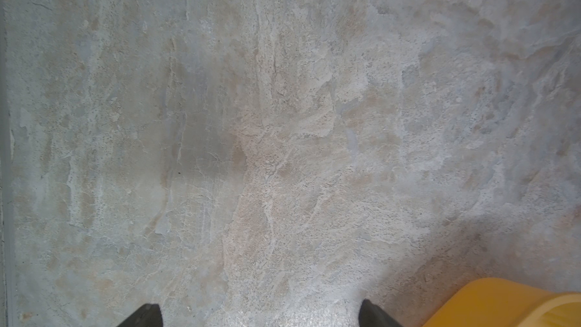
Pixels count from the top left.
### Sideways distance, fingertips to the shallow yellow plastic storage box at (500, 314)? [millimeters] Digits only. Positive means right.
174

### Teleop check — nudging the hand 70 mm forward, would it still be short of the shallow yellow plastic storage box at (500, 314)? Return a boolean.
False

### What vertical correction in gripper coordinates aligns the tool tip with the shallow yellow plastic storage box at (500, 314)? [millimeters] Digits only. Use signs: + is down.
62

